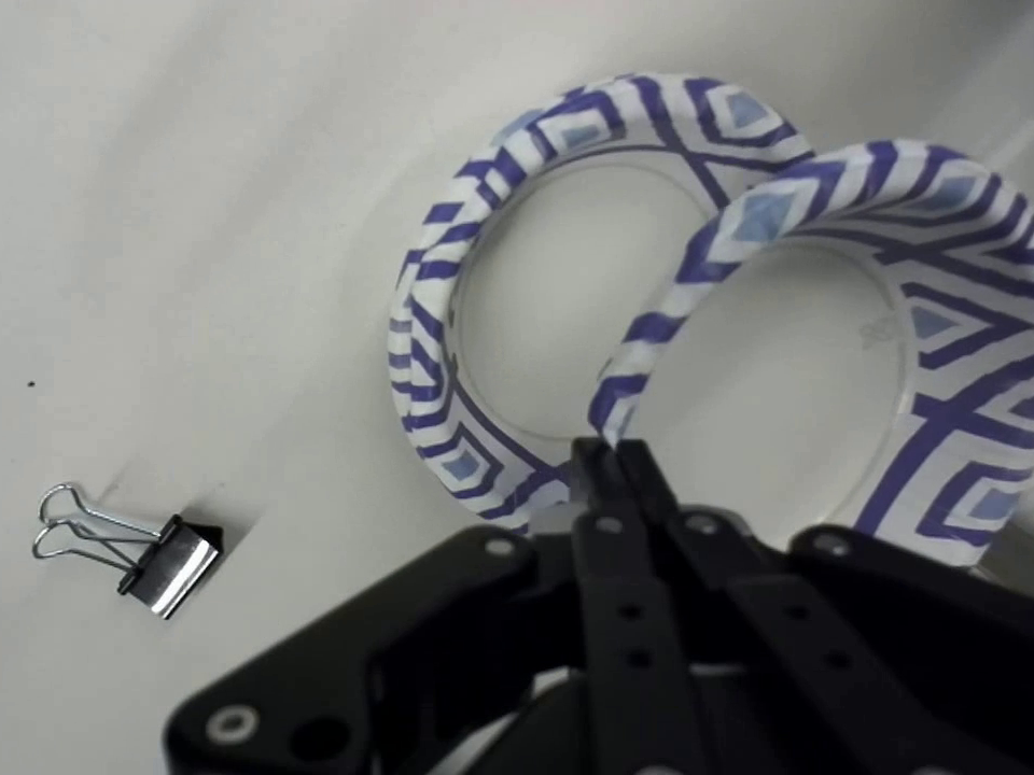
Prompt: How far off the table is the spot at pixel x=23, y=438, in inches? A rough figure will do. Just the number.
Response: 0

